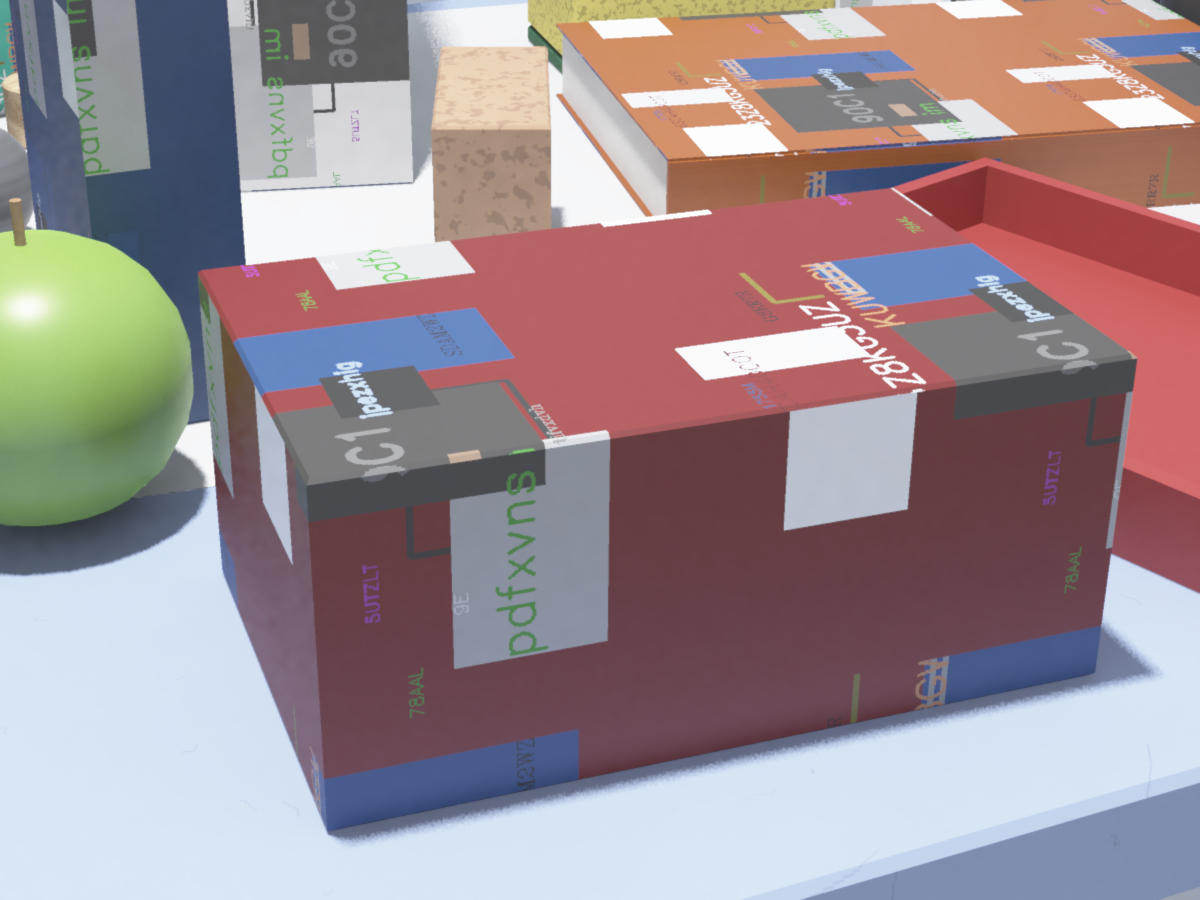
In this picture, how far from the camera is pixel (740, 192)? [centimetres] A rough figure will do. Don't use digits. sixty-three centimetres
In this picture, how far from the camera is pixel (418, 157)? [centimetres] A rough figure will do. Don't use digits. seventy-one centimetres
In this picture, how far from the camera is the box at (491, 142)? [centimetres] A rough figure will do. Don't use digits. fifty-six centimetres
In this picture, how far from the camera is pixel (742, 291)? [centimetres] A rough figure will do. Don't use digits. forty-two centimetres
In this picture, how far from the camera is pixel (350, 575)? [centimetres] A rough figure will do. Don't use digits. thirty-five centimetres
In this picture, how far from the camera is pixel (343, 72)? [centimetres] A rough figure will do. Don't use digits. sixty-six centimetres
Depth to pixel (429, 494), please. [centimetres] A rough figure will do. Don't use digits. thirty-five centimetres
